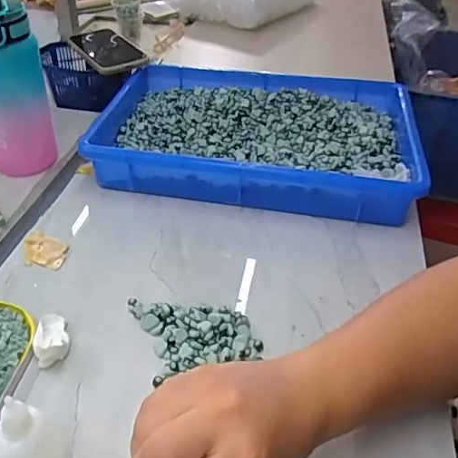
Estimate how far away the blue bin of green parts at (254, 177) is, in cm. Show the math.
Edges: (83, 134), (429, 177)
Actual size ≈ 43.3 cm
Size in the image = √((429 - 83)² + (177 - 134)²) = 349 px
Focal length ≈ 510 px
Distance = focal length × actual size / size in the image = 510 × 43.3 / 349 = 63.3 cm
